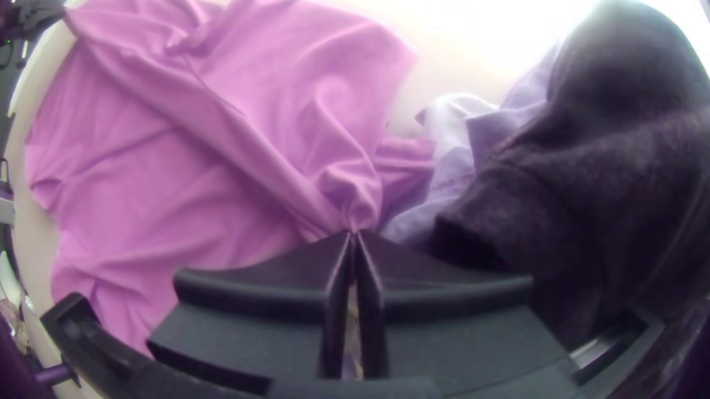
Estimate the distance between the camera and the surface at <454, 142>. Report lengths in inches. Just the number. -> 5
Is the distance from the camera to the surface at <468, 46> greater than the distance to the surface at <187, 128>? -> yes
Given 10 in, is the surface at <257, 190> nearer the camera than that? -> yes
